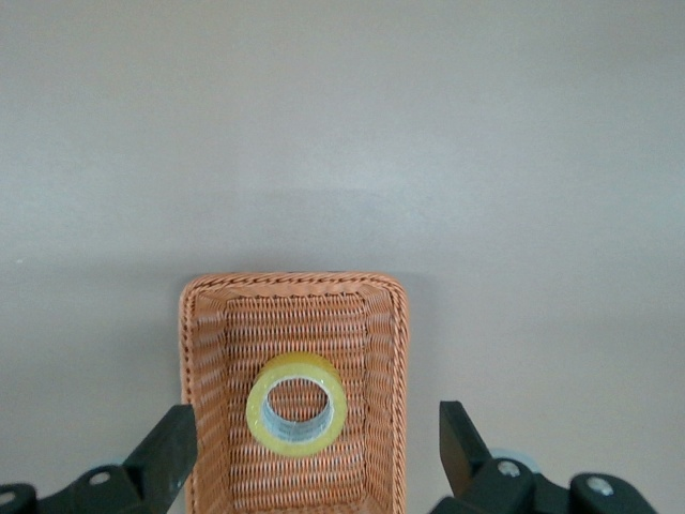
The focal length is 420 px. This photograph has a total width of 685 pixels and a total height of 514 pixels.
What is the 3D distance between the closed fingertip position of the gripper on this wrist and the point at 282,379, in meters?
0.311

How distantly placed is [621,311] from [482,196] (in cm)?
23.9

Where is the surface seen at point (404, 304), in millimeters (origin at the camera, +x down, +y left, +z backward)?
(50, -64, -448)

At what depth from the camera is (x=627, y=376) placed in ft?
1.765

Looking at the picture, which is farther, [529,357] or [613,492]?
[529,357]

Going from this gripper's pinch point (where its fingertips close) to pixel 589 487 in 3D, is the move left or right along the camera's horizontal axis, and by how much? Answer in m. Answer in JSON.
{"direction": "right", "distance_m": 0.067}

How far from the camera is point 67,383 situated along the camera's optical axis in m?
0.488

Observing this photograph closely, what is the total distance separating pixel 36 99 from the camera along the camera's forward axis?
46.3 cm

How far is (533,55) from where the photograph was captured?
49.8cm

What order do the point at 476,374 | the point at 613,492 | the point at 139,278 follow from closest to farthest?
the point at 613,492
the point at 139,278
the point at 476,374

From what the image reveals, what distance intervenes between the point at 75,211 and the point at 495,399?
559mm

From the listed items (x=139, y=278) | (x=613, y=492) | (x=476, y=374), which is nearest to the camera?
(x=613, y=492)

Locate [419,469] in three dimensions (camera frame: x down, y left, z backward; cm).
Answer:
(27.0, -9.5, -52.7)

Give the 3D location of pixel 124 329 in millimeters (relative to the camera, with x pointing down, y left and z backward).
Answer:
(84, 262, -489)

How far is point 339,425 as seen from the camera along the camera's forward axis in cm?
47.0

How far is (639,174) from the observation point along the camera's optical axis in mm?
518

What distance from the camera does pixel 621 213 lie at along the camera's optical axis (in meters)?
0.521

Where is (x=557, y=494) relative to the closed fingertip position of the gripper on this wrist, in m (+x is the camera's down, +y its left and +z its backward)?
(-0.002, -0.063, 0.063)

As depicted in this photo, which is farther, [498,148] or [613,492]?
[498,148]

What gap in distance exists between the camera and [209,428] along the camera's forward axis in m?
0.474

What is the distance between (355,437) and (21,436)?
0.398m

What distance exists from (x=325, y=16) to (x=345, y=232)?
0.252 metres

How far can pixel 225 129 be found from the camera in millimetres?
480

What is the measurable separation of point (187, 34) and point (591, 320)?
60.2 centimetres

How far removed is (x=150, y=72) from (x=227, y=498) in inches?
20.30

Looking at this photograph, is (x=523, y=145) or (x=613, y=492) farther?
(x=523, y=145)

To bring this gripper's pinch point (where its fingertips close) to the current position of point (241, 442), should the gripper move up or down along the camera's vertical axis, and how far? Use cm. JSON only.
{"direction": "down", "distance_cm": 16.6}
